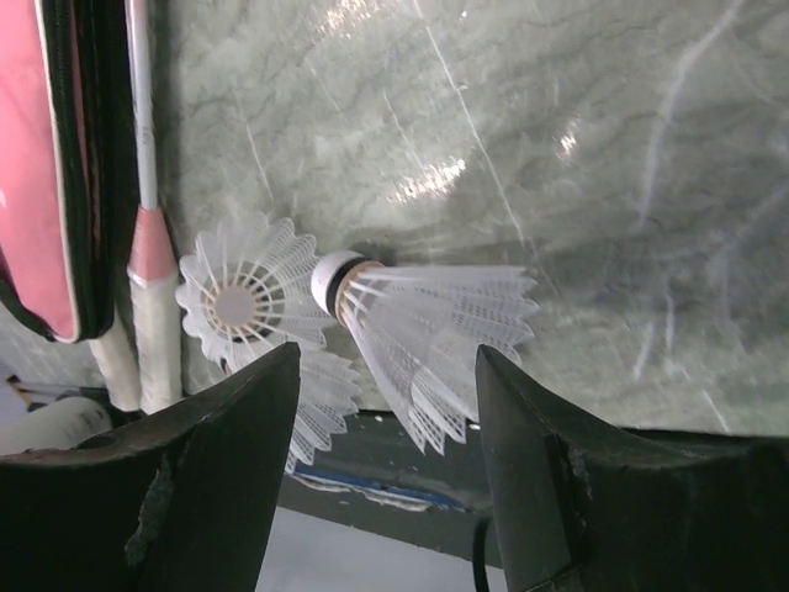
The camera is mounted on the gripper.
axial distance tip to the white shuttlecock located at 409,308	2.2 cm.
